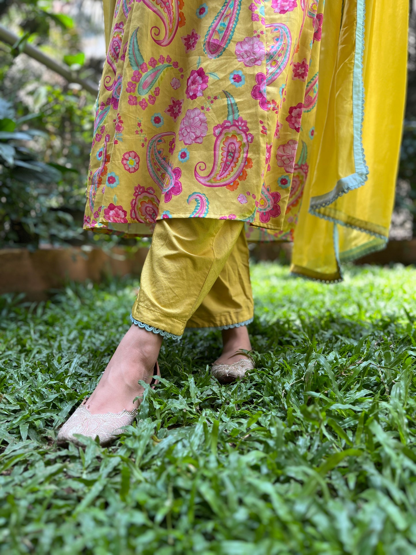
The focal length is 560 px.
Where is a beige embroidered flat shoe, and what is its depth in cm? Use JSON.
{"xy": [98, 422], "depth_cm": 90.3}
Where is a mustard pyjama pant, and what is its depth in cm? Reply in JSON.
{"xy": [195, 277], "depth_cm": 99.2}
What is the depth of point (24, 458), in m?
0.849
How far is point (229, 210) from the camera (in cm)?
99.0
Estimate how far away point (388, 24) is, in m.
1.369
